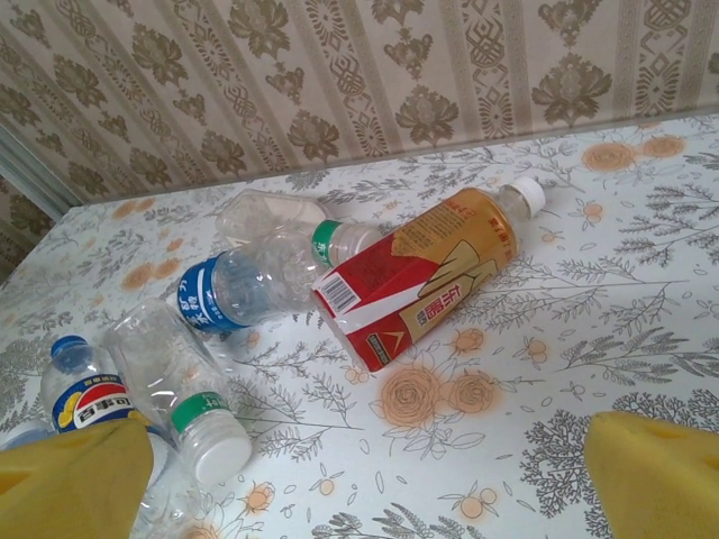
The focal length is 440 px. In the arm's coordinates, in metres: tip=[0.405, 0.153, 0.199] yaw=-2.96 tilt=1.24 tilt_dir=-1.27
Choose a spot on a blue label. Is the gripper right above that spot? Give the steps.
Blue label: pixel (200, 311)
Where the gripper would land: below the picture
Error right in the picture: about -0.187 m
Error up in the picture: about 0.190 m
Picture right, in the arm's axes = (cos(yaw), sin(yaw)) = (cos(-2.96), sin(-2.96)) = (-0.984, -0.181)
Picture up, in the arm's axes = (-sin(yaw), cos(yaw)) = (0.181, -0.984)
Move = error right * picture right + error up * picture up = -0.187 * (-0.984, -0.181) + 0.190 * (0.181, -0.984) = (0.218, -0.153) m
New position = tip + move = (0.405, 0.153) + (0.218, -0.153) = (0.623, 0.000) m
Distance to move = sqrt(0.218^2 + (-0.153)^2) = 0.266 m
Lined up (within 0.02 m)? 0.266 >= 0.02, so no
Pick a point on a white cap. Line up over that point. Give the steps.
White cap: pixel (525, 185)
Where the gripper would land: below the picture
Error right in the picture: about 0.083 m
Error up in the picture: about 0.228 m
Picture right, in the arm's axes = (cos(yaw), sin(yaw)) = (cos(-2.96), sin(-2.96)) = (-0.984, -0.181)
Picture up, in the arm's axes = (-sin(yaw), cos(yaw)) = (0.181, -0.984)
Move = error right * picture right + error up * picture up = 0.083 * (-0.984, -0.181) + 0.228 * (0.181, -0.984) = (-0.040, -0.239) m
New position = tip + move = (0.405, 0.153) + (-0.040, -0.239) = (0.365, -0.086) m
Distance to move = sqrt((-0.040)^2 + (-0.239)^2) = 0.242 m
Lined up before moving (within 0.02 m)? 0.242 >= 0.02, so no
